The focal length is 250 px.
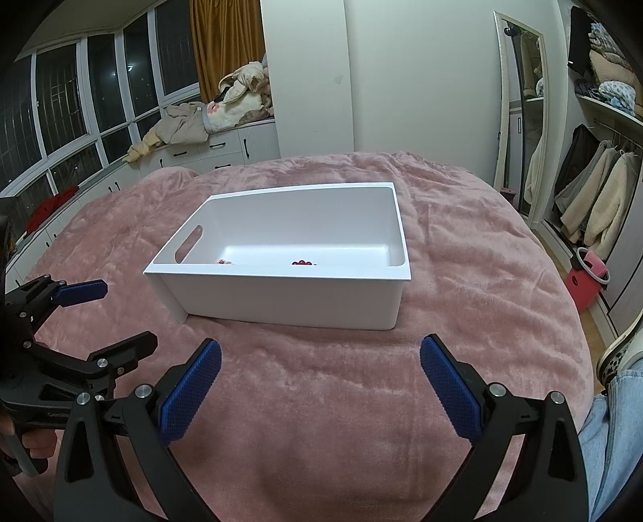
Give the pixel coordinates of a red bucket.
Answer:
[587,281]

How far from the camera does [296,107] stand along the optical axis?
99.9 cm

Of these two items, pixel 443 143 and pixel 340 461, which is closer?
pixel 340 461

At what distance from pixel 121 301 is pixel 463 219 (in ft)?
1.966

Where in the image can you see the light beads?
(223, 262)

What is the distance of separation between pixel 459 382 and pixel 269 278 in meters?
0.168

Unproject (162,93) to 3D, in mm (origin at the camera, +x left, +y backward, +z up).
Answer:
(1596, -1633, 1751)

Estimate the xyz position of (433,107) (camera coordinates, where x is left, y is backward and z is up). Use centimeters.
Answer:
(-56.6, -95.6, 80.2)

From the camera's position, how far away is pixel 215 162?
1559 millimetres

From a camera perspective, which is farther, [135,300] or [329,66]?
[329,66]

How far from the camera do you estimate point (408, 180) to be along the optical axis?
0.502m

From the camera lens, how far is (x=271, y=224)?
0.372 meters

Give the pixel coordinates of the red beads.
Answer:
[302,263]

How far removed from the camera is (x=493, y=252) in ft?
0.962

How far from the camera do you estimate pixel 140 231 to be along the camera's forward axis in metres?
0.466

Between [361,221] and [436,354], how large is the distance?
0.276 metres

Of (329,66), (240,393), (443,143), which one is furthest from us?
(443,143)

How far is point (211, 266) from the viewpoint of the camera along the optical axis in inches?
8.81

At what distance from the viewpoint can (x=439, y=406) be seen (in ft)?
0.581

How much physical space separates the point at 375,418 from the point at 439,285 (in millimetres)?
180
